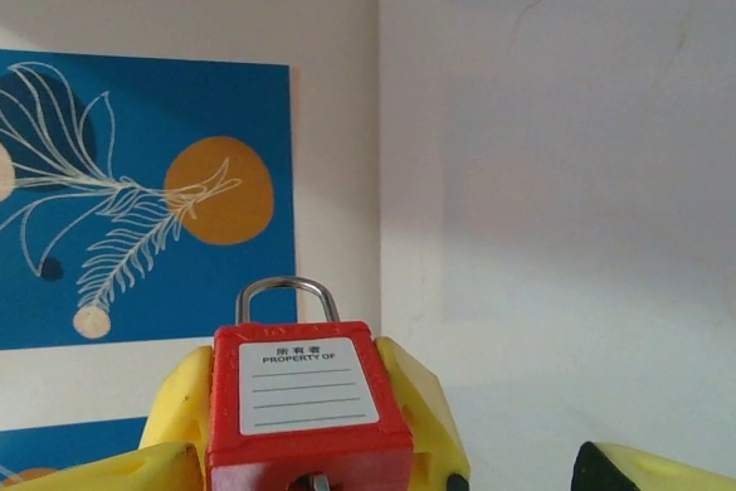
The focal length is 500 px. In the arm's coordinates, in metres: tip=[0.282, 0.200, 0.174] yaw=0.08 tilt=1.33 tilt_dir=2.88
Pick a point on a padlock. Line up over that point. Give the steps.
Padlock: at (307, 417)
Going straight down, the gripper lands at: (389, 466)
Offset right in the picture ~ -0.007 m
Offset up in the picture ~ 0.009 m
Picture right, in the arm's axes = (cos(yaw), sin(yaw)) = (cos(0.08), sin(0.08)) = (0.997, 0.080)
Picture up, in the arm's axes = (-sin(yaw), cos(yaw)) = (-0.080, 0.997)
Move = offset right * picture right + offset up * picture up = -0.007 * (0.997, 0.080) + 0.009 * (-0.080, 0.997) = (-0.008, 0.008) m
Goal = tip + move = (0.282, 0.200) + (-0.008, 0.008) = (0.274, 0.208) m
Distance to move = sqrt((-0.008)**2 + 0.008**2) = 0.011 m
Lined up before moving (within 0.02 m)? 0.011 < 0.02, so yes
